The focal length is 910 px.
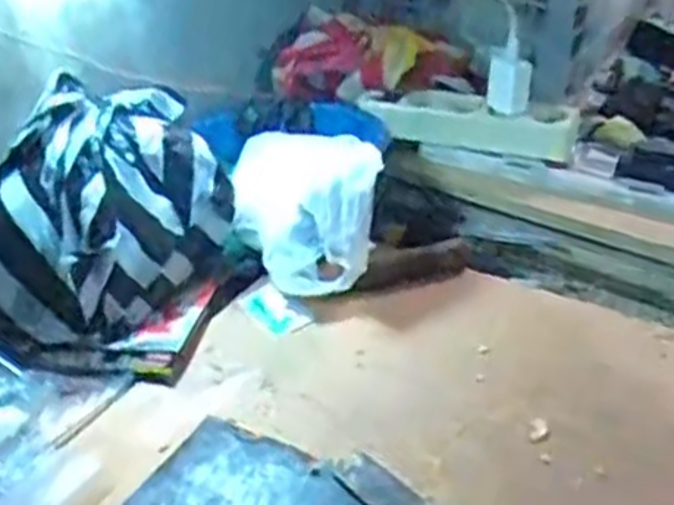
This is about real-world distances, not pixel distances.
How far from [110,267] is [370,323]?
231 mm

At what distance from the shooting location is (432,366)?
0.758 meters

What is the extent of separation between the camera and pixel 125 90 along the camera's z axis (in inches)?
33.35

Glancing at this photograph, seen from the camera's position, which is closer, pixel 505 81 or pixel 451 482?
pixel 451 482

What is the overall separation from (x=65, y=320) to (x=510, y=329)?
0.378 m

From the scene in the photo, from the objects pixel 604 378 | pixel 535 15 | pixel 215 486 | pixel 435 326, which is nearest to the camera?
pixel 215 486

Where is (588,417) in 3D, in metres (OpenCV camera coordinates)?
(0.188, 0.124, 0.682)

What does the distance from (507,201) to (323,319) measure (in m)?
0.247

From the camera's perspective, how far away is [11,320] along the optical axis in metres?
0.774

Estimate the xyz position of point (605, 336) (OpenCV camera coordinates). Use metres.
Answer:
(0.223, 0.070, 0.755)

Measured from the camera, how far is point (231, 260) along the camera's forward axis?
2.971ft

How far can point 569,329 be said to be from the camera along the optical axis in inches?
30.15

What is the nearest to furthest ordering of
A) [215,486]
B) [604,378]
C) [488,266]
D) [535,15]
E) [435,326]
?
[215,486] < [604,378] < [435,326] < [488,266] < [535,15]

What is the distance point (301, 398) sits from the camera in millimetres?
740

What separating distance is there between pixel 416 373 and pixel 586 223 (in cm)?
25.2

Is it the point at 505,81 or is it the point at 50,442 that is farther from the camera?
the point at 505,81

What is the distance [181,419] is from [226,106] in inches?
15.58

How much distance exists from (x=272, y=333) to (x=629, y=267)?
34.0 cm

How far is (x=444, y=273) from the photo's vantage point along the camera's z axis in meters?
0.844

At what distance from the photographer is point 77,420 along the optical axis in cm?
74.0

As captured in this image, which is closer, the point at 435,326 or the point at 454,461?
the point at 454,461

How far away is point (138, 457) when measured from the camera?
0.693 metres

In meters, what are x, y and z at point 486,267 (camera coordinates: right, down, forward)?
(0.144, 0.015, 0.875)
